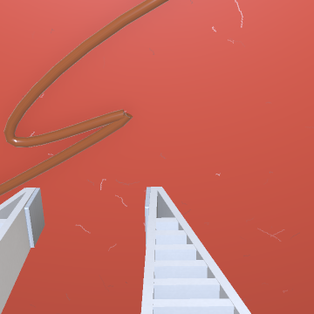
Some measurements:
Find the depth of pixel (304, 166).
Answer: Looks like 12.1in.
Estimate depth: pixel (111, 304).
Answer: Its depth is about 13.9in.
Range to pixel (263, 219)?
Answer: Looks like 12.8in.
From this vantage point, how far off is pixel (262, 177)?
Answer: I'd say 12.2in.
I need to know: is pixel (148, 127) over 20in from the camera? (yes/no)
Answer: no
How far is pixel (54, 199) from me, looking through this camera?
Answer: That's 12.3in.
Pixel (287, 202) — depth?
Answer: That's 12.5in.
